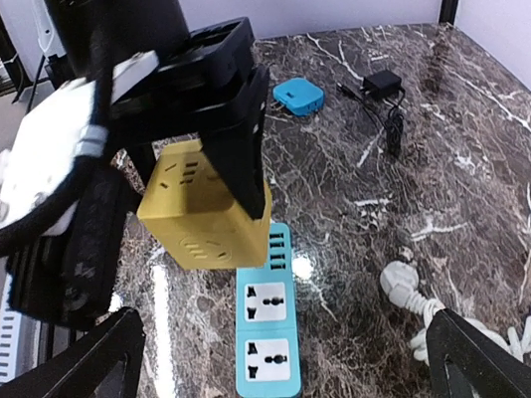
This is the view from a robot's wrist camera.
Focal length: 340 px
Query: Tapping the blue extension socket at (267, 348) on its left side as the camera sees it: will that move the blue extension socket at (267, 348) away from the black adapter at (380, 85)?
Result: No
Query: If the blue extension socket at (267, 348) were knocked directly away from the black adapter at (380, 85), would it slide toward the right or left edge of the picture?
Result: Left
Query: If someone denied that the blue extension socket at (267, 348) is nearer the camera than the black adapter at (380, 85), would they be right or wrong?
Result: Wrong
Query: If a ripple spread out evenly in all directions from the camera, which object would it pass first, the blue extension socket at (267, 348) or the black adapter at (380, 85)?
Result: The blue extension socket
